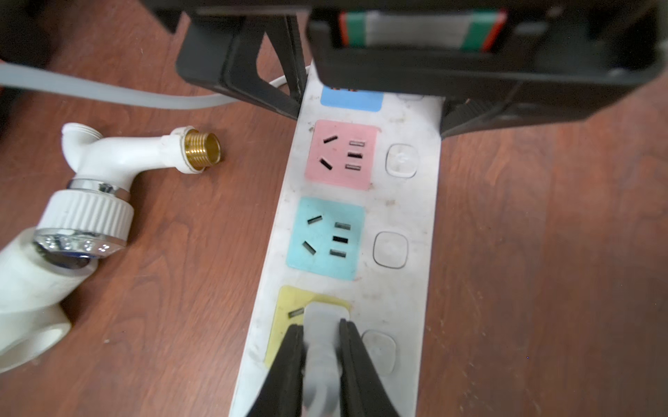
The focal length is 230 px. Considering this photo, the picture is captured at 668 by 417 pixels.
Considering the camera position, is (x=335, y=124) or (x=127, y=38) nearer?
(x=335, y=124)

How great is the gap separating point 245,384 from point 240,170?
112mm

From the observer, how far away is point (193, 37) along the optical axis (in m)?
0.079

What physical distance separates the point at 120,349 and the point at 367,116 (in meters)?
0.191

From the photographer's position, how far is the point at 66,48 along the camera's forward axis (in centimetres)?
19.4

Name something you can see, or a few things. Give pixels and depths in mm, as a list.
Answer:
- grey-white plug [322, 317]: 95 mm

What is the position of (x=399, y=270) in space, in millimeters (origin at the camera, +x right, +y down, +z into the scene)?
(34, 27, 107)

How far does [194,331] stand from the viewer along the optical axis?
0.451 feet

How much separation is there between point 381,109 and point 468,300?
0.109m

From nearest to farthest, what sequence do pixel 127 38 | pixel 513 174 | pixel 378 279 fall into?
1. pixel 378 279
2. pixel 513 174
3. pixel 127 38

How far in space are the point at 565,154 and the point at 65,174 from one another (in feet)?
1.098

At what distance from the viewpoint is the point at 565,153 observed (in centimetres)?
14.3

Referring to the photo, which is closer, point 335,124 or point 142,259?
point 335,124

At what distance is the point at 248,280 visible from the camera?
141 mm

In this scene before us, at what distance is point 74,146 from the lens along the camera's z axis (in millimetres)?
148

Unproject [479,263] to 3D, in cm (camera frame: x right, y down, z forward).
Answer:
(8.8, 3.0, 13.3)

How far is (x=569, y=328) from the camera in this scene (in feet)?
0.404

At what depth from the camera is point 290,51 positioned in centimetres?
11.0
